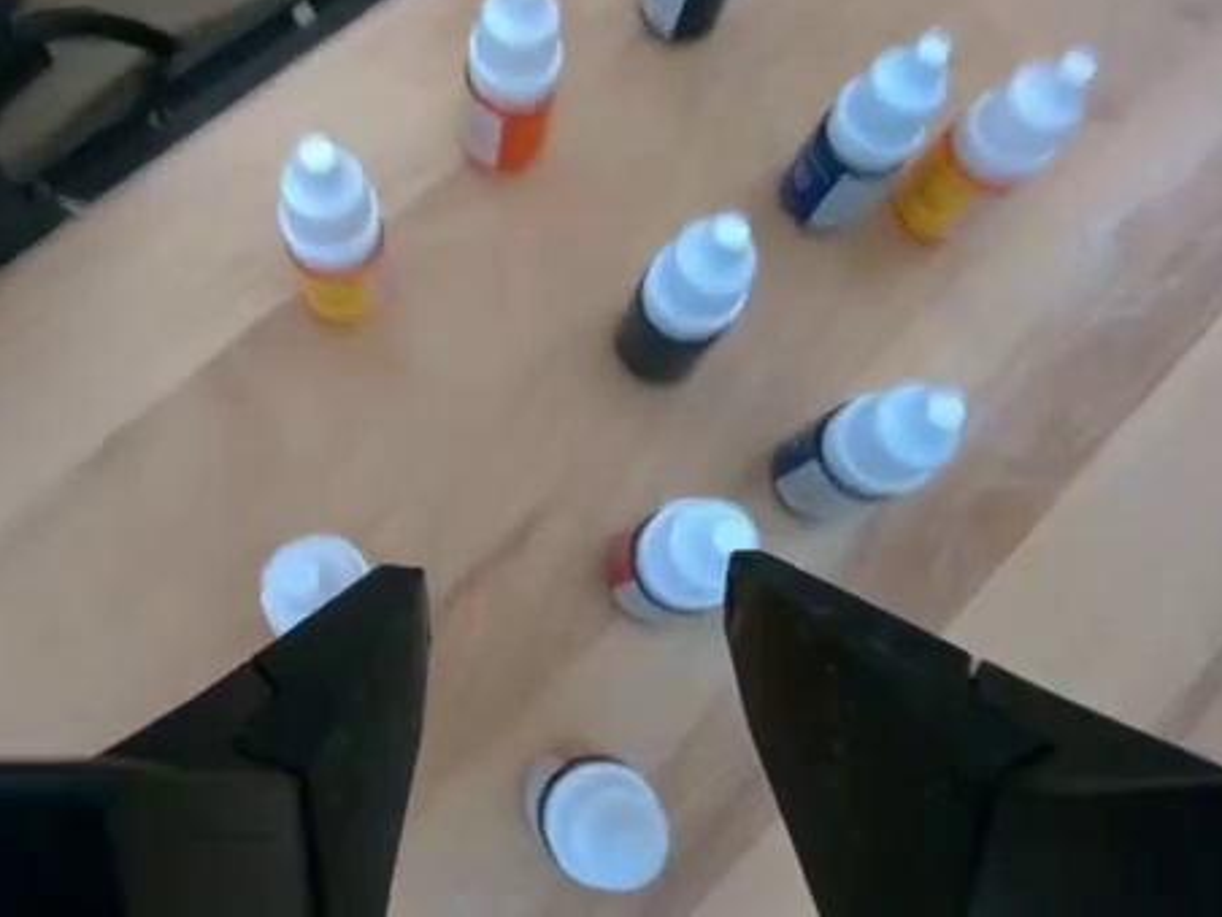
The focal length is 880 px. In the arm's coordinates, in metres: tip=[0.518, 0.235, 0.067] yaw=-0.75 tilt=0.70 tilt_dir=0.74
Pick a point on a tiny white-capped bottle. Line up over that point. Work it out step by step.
Tiny white-capped bottle: at (325, 212)
Going straight down, the gripper lands at: (531, 639)
Gap right in the image ≈ -0.038 m
Gap up in the image ≈ 0.064 m
Image right, in the arm's axes = (cos(yaw), sin(yaw)) = (cos(-0.75), sin(-0.75)) = (0.732, -0.682)
Image up, in the arm's axes = (-sin(yaw), cos(yaw)) = (0.682, 0.732)
Move = gap right * image right + gap up * image up = -0.038 * (0.732, -0.682) + 0.064 * (0.682, 0.732) = (0.016, 0.073) m
Target = tip + move = (0.518, 0.235) + (0.016, 0.073) = (0.534, 0.308) m
Length of the move = sqrt(0.016^2 + 0.073^2) = 0.075 m
Lined up to begin with (within 0.02 m)? 0.075 >= 0.02, so no
